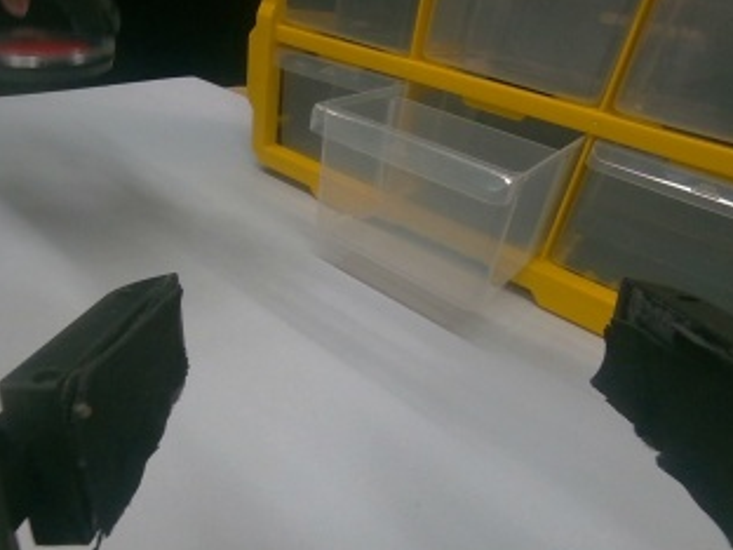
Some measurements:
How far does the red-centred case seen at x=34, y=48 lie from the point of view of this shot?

208 mm

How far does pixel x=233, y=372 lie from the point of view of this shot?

242 mm

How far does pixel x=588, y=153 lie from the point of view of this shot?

287 mm

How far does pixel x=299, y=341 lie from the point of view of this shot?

268 mm

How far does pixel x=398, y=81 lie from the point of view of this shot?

340 mm

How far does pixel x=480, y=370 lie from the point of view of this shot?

273 mm

